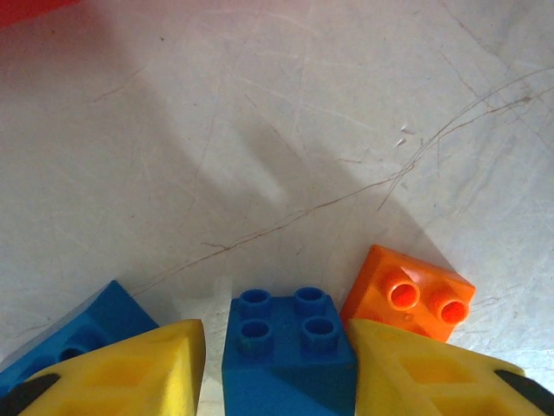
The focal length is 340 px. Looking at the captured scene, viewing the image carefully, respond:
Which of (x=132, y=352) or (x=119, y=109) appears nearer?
(x=132, y=352)

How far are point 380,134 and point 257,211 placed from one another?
41 mm

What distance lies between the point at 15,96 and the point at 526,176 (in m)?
0.147

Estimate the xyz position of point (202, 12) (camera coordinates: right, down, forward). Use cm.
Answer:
(-1.8, -5.0, 8.6)

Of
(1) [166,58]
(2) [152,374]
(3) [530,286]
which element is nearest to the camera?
(2) [152,374]

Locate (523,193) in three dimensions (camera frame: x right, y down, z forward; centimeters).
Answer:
(7.7, -0.5, 10.3)

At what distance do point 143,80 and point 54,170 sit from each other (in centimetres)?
3.6

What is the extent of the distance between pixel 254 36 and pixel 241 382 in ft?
0.282

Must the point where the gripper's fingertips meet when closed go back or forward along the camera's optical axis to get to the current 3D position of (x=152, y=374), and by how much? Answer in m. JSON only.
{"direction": "back", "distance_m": 0.031}

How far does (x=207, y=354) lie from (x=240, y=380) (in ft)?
0.122

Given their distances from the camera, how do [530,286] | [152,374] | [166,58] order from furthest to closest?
[530,286]
[166,58]
[152,374]

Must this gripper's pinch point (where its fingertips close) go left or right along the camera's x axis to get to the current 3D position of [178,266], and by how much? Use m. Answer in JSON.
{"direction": "left", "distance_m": 0.029}

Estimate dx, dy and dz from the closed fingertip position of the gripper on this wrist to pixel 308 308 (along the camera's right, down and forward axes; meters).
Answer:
(0.010, -0.007, 0.003)

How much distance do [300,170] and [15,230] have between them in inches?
3.36

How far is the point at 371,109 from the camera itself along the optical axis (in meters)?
0.094

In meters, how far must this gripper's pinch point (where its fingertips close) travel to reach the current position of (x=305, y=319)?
0.010

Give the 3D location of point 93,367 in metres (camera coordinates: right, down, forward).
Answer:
(-0.035, 0.031, 0.066)

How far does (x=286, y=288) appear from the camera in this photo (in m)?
0.107

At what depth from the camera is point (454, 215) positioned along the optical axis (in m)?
0.103

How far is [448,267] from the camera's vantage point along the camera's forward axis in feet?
0.353

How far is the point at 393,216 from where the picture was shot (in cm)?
10.2

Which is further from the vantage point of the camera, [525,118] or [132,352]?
[525,118]

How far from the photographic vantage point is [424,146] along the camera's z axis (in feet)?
0.320

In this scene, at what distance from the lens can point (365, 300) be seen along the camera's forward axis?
0.323ft

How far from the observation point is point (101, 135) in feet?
0.305

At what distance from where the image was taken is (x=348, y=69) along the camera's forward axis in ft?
0.300

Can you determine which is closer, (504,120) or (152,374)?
(152,374)
